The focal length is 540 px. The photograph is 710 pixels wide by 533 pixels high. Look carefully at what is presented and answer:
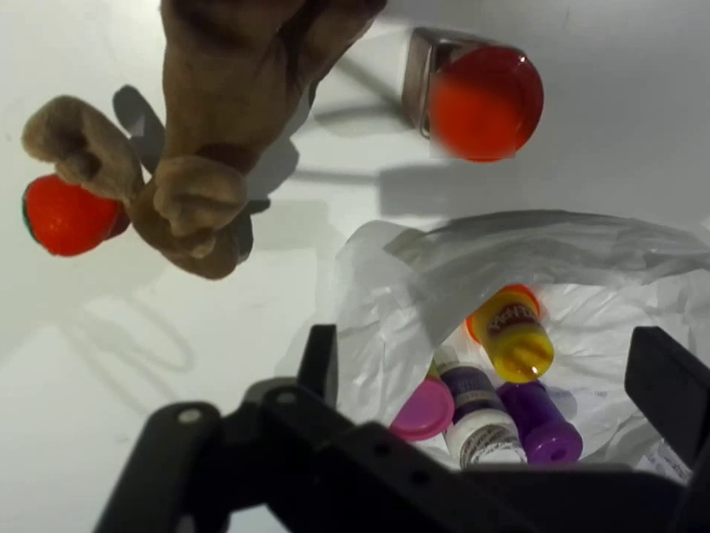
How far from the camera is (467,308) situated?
28.5 cm

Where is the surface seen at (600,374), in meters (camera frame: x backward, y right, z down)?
(-0.399, 0.184, 0.081)

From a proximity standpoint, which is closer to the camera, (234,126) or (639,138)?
(234,126)

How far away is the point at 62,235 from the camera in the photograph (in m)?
0.303

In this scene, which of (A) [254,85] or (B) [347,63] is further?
(B) [347,63]

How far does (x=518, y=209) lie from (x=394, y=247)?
0.083 metres

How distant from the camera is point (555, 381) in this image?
0.401 meters

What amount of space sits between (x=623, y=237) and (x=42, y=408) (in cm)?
41.7

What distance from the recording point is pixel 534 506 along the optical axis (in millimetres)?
85

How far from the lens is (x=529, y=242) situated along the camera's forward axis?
11.78 inches

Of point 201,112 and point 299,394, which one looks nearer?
point 299,394

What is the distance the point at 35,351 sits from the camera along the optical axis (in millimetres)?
388

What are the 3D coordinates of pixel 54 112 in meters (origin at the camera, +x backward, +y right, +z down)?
(-0.250, -0.134, -0.069)

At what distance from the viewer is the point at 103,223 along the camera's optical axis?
0.313 m

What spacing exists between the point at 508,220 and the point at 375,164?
9.3 cm

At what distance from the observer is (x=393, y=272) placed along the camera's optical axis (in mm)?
307

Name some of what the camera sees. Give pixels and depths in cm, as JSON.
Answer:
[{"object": "yellow tub", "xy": [512, 333], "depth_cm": 32.7}, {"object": "white bottle", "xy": [477, 414], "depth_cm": 34.0}, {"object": "purple jar", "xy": [539, 426], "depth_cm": 36.1}, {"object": "bag", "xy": [572, 252], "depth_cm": 30.1}, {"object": "pink-lidded tub", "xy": [422, 411], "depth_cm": 35.0}]

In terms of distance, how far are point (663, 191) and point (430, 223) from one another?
0.152 meters
